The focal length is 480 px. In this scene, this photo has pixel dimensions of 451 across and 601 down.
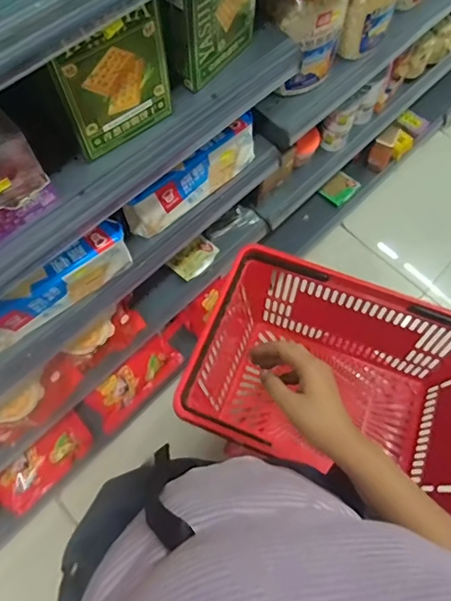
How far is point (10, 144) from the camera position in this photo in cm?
44.0

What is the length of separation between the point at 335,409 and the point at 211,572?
0.752ft

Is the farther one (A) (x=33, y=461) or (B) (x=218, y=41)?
(A) (x=33, y=461)

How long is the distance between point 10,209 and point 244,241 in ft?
2.106

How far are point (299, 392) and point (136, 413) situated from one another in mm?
810

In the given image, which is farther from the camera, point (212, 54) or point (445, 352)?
point (445, 352)

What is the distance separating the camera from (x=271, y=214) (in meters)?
1.106

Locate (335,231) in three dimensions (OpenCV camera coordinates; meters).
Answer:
(0.351, -0.230, 1.498)

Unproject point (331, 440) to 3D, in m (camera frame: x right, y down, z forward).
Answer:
(0.104, 0.132, 0.482)

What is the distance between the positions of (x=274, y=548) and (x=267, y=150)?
0.675m

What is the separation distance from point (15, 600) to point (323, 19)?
1368mm

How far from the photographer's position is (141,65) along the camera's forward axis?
19.20 inches

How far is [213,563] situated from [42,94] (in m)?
0.464

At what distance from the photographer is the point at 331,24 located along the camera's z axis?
27.67 inches

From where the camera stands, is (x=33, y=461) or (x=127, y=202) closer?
(x=127, y=202)

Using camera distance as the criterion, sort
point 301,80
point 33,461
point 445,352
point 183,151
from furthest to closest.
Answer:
point 33,461
point 445,352
point 301,80
point 183,151

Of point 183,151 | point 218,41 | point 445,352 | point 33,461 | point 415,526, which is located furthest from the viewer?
point 33,461

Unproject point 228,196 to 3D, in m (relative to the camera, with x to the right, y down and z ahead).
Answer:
(0.007, -0.189, 0.834)

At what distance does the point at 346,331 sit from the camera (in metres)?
0.930

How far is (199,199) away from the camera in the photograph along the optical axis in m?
0.789

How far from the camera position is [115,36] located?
17.36 inches

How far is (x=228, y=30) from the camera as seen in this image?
556 millimetres

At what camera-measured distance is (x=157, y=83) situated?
1.723 feet
